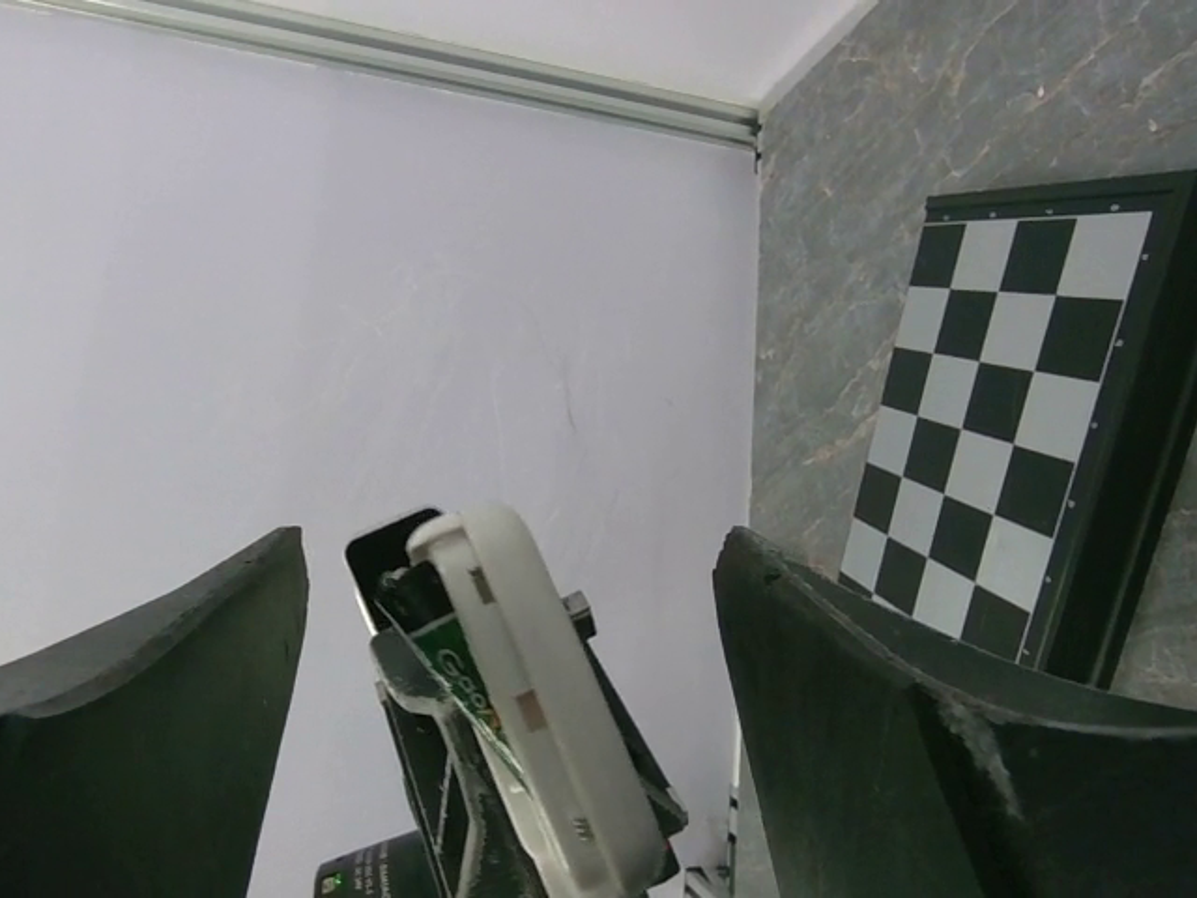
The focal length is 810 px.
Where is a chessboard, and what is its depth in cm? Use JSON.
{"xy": [1042, 393], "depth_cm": 36.9}
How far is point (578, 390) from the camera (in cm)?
76.1
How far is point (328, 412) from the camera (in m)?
0.71
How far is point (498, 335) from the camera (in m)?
0.75
